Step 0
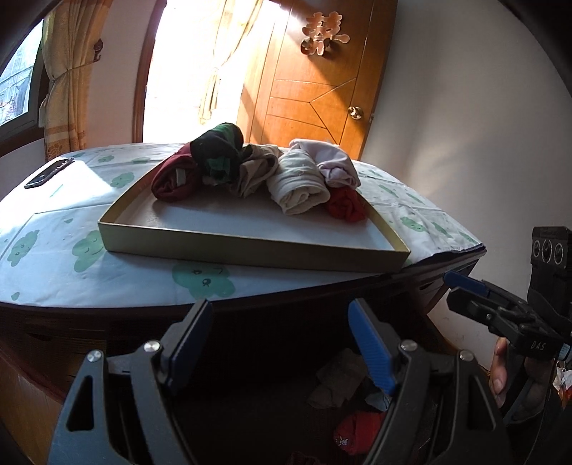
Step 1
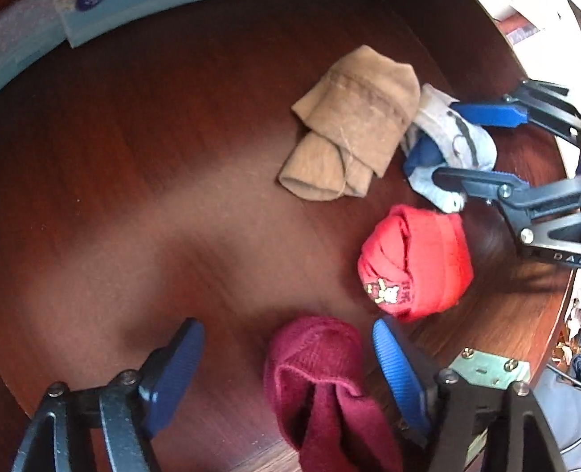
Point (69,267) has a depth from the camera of 10.9 centimetres.
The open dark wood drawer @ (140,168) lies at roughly 12.4 centimetres from the camera.
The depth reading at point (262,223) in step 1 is 14.4 centimetres.
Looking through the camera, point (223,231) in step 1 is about 13.7 centimetres away.
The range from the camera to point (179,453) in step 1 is 12.1 centimetres.
